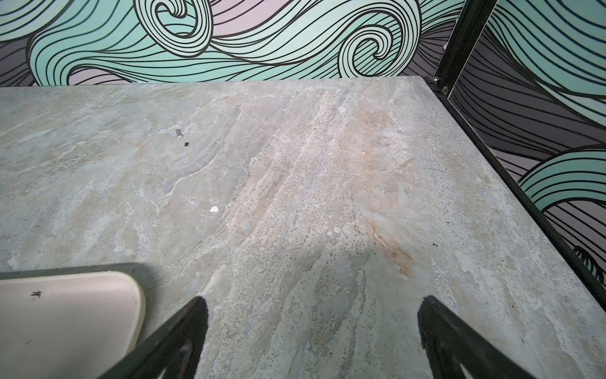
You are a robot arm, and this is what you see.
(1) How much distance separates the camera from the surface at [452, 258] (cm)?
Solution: 18.5 cm
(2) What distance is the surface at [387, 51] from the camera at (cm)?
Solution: 39.5 cm
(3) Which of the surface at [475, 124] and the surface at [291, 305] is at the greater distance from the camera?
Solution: the surface at [475, 124]
